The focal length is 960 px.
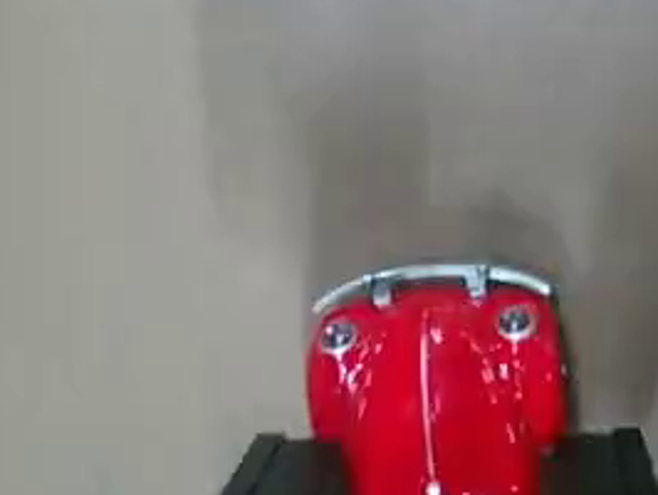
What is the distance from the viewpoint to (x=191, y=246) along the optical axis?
0.628ft

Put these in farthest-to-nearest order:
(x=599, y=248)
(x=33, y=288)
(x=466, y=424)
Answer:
(x=33, y=288) → (x=599, y=248) → (x=466, y=424)

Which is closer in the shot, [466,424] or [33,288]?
[466,424]

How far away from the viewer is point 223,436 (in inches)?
7.87

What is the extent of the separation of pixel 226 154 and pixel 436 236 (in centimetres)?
4.2

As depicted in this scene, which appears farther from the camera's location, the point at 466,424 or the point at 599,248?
the point at 599,248

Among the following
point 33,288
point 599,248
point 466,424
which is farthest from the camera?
point 33,288

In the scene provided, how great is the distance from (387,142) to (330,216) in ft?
0.059

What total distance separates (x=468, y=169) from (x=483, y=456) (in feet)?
0.174

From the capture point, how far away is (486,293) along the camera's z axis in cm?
15.8

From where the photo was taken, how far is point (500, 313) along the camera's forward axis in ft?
0.499

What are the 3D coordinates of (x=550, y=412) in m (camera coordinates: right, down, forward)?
(0.035, 0.026, 0.150)

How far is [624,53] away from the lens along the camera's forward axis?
6.37 inches

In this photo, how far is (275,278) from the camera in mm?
189

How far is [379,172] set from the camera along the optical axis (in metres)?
0.178

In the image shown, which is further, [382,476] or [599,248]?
[599,248]

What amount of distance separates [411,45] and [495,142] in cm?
2.3

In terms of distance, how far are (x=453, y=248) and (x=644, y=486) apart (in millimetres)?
64

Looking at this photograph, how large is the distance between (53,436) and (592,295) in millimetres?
113

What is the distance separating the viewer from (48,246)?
19.9 cm

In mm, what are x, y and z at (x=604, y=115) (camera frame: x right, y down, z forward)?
(49, -24, 165)

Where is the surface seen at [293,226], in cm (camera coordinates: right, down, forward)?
(-0.6, -0.4, 18.5)

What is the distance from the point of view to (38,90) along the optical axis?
7.54 inches
